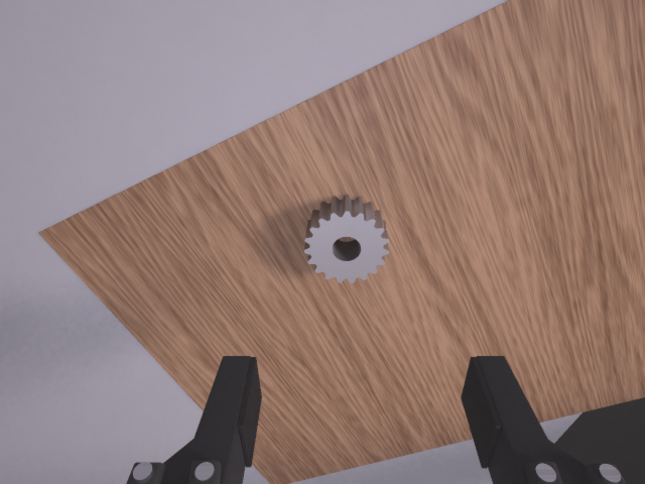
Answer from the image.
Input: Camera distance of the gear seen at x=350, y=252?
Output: About 21.9 cm
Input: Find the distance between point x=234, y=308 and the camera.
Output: About 25.5 cm
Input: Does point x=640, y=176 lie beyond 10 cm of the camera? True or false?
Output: True
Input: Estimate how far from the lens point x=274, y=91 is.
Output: About 19.2 cm
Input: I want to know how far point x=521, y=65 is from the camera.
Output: About 18.2 cm
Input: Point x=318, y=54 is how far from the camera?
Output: About 18.4 cm
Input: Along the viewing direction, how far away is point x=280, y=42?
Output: About 18.2 cm
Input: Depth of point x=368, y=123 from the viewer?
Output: About 19.7 cm
